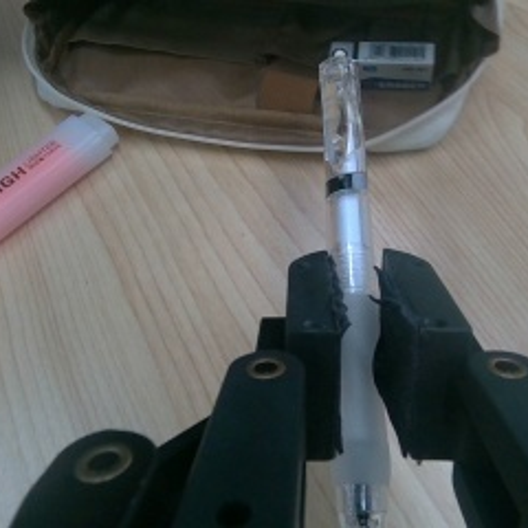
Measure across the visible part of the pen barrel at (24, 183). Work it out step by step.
True size ≈ 2.2 cm
Opposite edges: (9, 163), (41, 205)
Apparent size = sqrt((41 - 9)^2 + (205 - 163)^2) = 53 px
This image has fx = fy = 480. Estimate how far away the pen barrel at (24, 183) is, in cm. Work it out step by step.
Depth = focal length * true size / apparent size = 480 * 2.2 / 53 = 19.9 cm
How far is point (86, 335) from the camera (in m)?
0.170
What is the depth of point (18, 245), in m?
0.193
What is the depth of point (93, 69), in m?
0.237
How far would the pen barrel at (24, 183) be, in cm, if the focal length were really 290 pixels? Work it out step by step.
Depth = focal length * true size / apparent size = 290 * 2.2 / 53 = 12.0 cm
